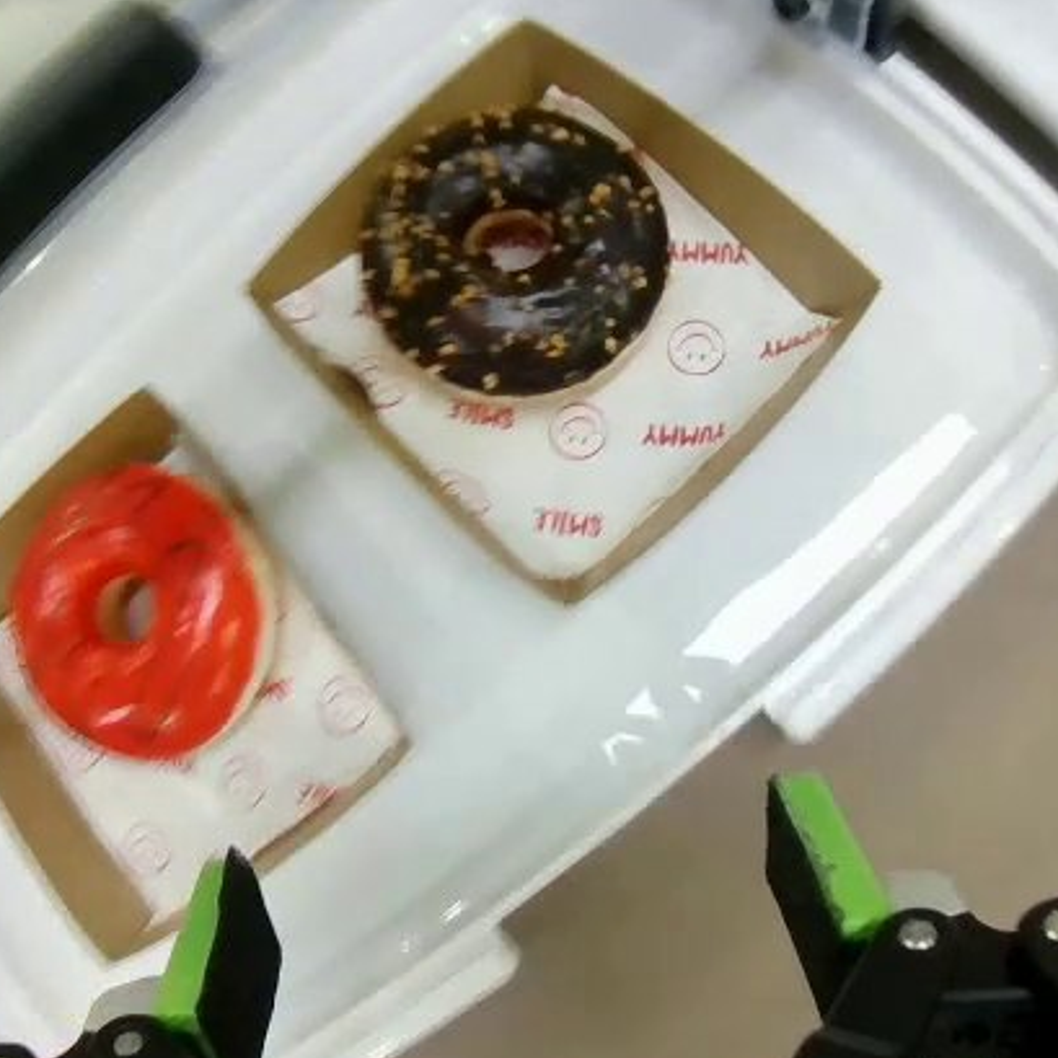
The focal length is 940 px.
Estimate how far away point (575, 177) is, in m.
0.257
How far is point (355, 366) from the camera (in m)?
0.279
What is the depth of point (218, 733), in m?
0.286
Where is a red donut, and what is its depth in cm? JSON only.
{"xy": [151, 697], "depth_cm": 27.3}
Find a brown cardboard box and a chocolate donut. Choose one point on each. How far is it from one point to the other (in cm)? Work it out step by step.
Brown cardboard box: pixel (526, 63), depth ~ 27.1 cm
Chocolate donut: pixel (508, 179), depth ~ 26.0 cm
Gap across the image ~ 4.6 cm
Depth gap = 27.1 - 26.0 = 1.1 cm
Distance = sqrt(gap across the image**2 + depth gap**2) = sqrt(4.6**2 + 1.1**2) = 4.7 cm
